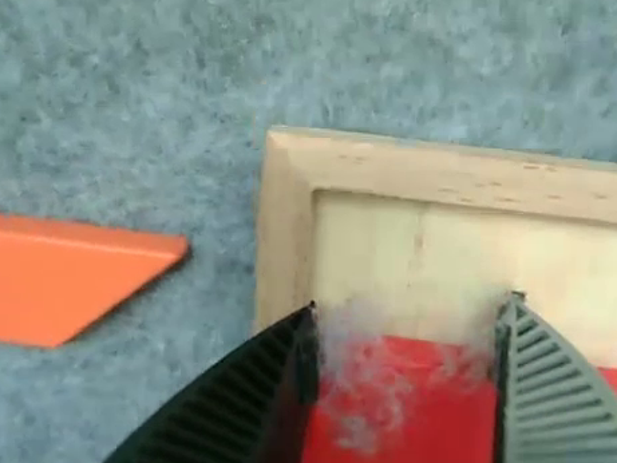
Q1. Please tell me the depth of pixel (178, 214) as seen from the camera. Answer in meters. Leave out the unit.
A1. 0.123

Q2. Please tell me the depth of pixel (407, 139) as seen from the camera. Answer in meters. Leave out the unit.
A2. 0.114

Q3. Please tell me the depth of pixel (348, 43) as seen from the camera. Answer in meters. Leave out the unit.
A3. 0.109

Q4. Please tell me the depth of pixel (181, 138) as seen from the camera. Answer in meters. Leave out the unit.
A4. 0.117

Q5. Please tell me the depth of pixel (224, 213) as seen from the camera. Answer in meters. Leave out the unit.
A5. 0.122

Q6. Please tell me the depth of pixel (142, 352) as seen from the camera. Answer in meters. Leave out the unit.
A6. 0.135

